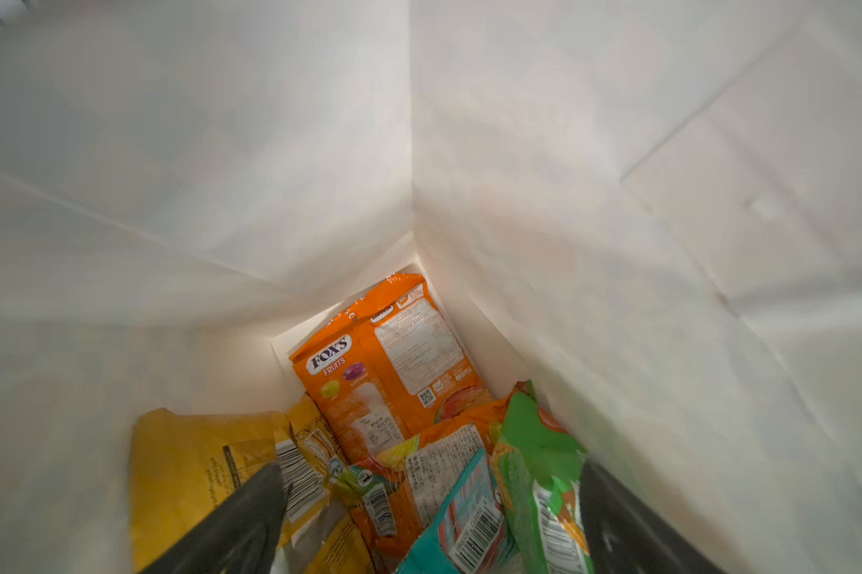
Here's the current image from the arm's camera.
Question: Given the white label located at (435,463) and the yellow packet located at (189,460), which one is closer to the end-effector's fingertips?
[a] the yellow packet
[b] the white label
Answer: a

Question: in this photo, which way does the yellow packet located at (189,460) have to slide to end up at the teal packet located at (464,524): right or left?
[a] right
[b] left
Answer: a

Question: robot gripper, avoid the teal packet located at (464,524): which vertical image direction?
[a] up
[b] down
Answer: a

